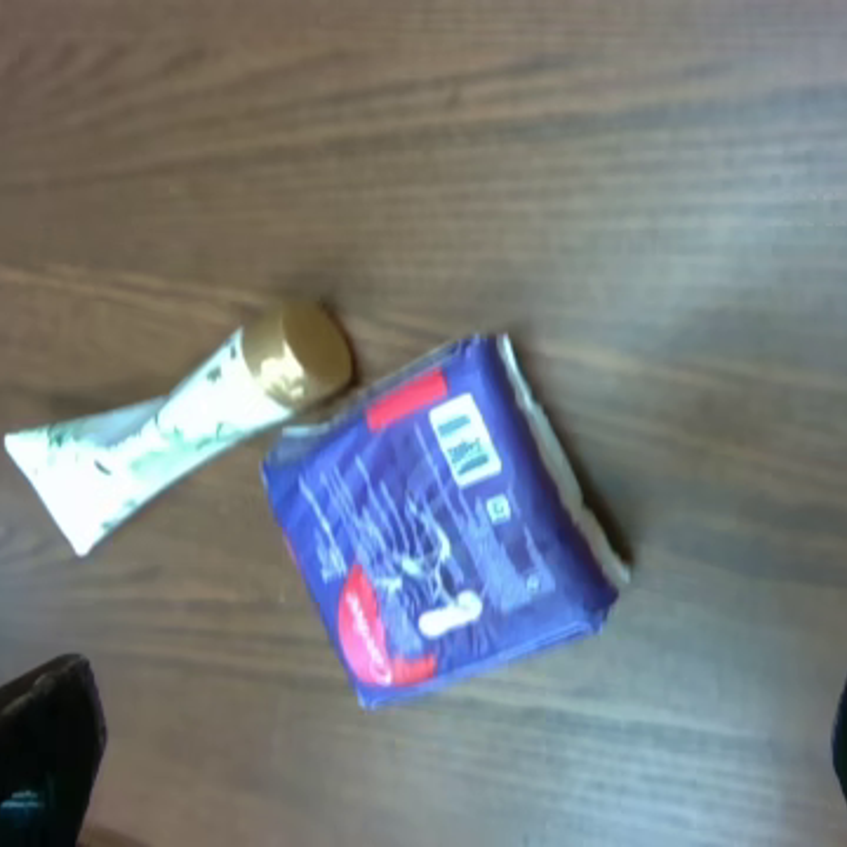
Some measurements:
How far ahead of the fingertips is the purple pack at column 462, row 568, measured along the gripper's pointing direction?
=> 19 cm
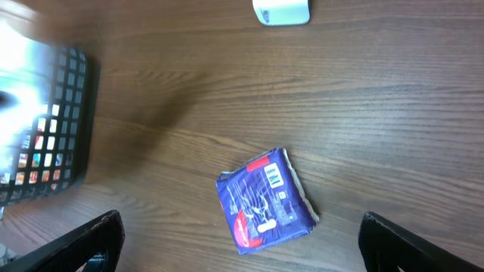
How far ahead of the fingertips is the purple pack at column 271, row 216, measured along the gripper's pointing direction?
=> 20 cm
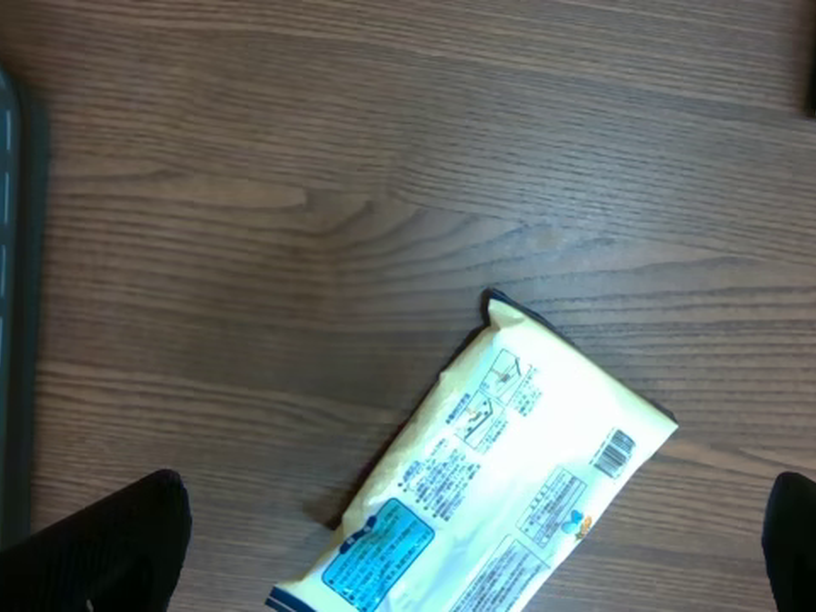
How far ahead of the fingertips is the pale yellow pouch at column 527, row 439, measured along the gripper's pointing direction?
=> 18 cm
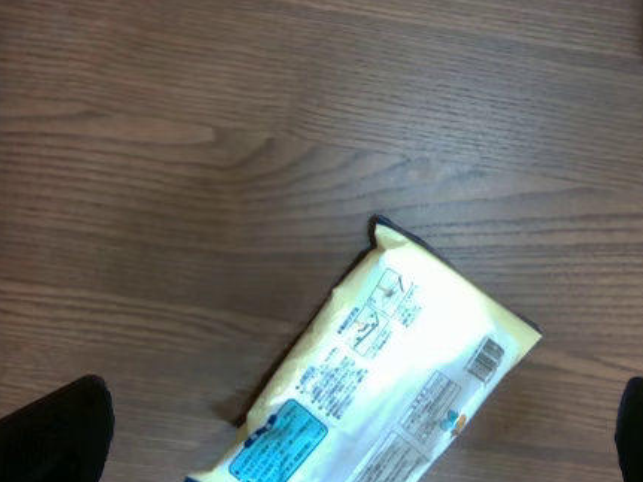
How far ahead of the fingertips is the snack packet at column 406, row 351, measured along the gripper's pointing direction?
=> 18 cm
